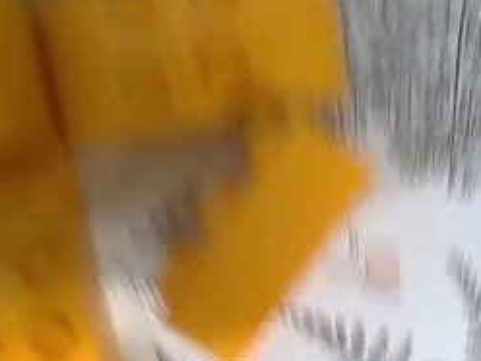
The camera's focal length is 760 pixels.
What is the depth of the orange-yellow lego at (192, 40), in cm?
15.8
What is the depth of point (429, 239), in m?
0.175
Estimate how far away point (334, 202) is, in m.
0.142
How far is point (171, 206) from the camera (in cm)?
17.4
